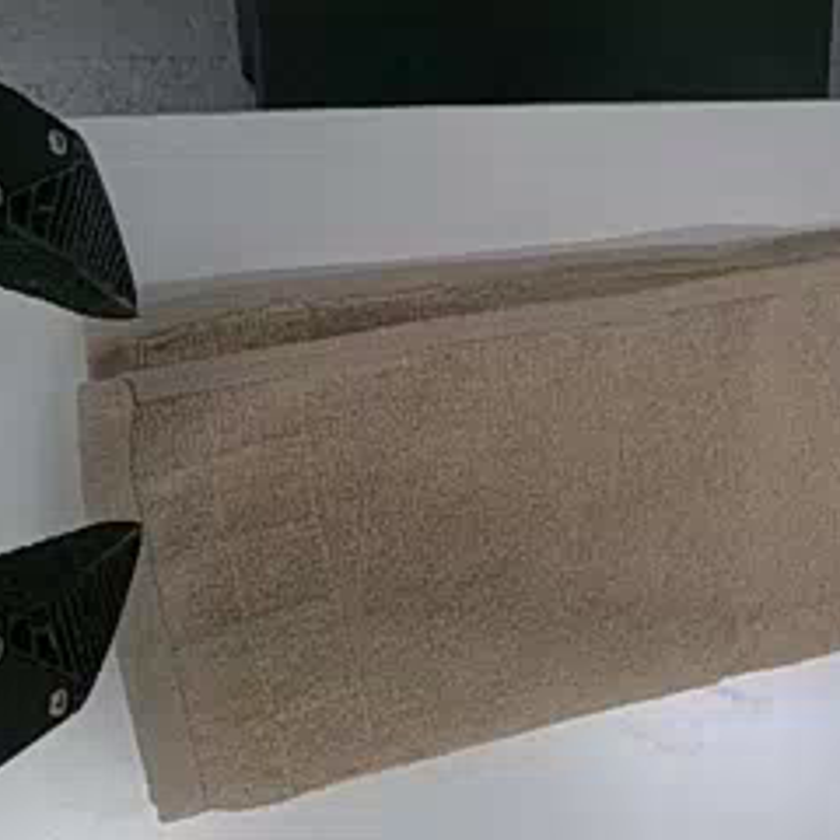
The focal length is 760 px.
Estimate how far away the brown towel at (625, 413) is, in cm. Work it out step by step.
Physical span ≈ 16.9 cm
Opposite edges: (591, 248), (683, 687)
Span in the image = √((683 − 591)² + (687 − 248)²) = 449 px
Distance = focal length × physical span ÷ span in the image = 760 × 16.9 ÷ 449 = 28.6 cm
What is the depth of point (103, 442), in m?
0.222
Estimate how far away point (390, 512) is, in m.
0.254
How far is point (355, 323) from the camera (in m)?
0.244
